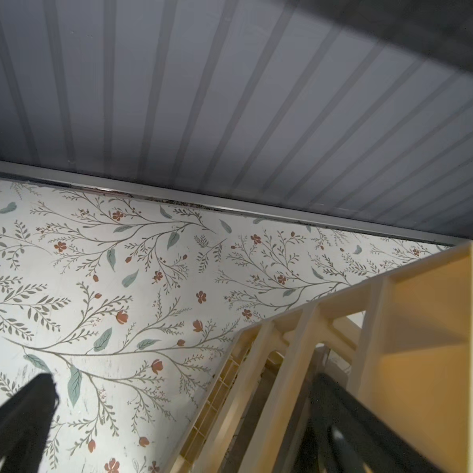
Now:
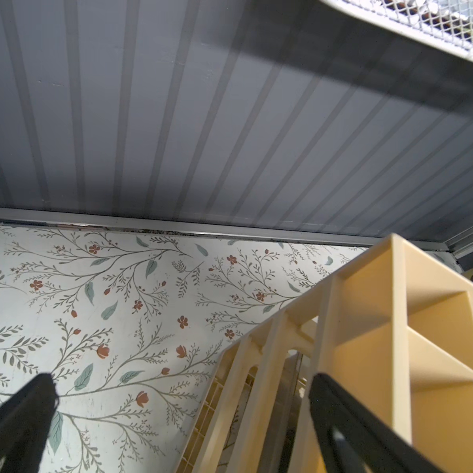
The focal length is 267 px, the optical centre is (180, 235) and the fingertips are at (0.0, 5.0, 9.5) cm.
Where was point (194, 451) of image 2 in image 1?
[205, 422]
